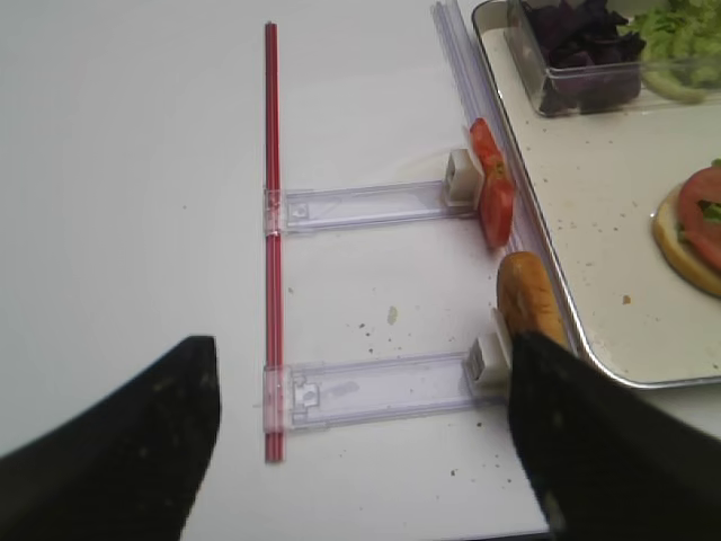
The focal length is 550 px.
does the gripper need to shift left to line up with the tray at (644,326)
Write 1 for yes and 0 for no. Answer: 0
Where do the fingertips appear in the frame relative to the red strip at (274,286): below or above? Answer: Below.
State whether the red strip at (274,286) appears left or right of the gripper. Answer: Left.
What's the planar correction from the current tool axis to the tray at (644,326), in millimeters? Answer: Right by 179 millimeters, down by 105 millimeters.
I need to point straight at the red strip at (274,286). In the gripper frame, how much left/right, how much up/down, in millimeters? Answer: Left by 58 millimeters, down by 92 millimeters.
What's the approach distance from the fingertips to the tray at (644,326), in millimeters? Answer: Approx. 202 millimeters.
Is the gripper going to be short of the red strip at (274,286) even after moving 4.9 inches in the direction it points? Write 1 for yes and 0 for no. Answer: 1
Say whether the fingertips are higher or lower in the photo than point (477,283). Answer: Lower.
